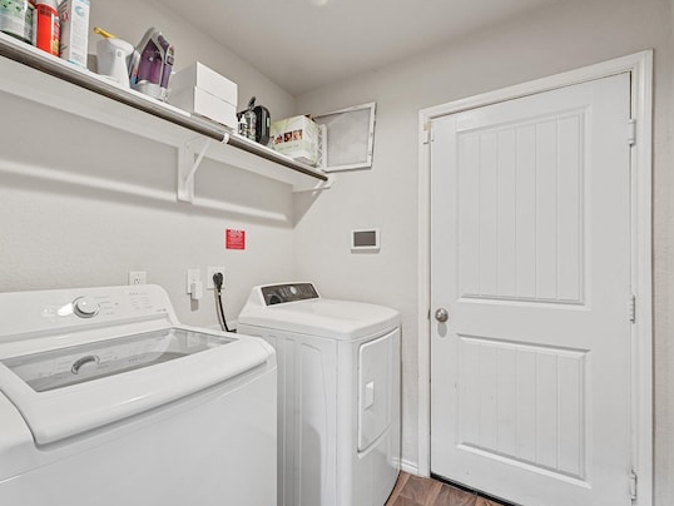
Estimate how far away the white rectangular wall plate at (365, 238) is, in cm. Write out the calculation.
Edge pixels: (351, 240), (379, 240)
True size ≈ 17.9 cm
Size in pixels = 379 - 351 = 28 px
Focal length ≈ 340 px
Distance = focal length × true size / size in pixels = 340 × 17.9 / 28 = 217.4 cm
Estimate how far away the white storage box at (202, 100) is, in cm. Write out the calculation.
Edge pixels: (170, 78), (237, 107)
True size ≈ 31.1 cm
Size in pixels = √((237 - 170)² + (107 - 78)²) = 73 px
Distance = focal length × true size / size in pixels = 340 × 31.1 / 73 = 144.8 cm
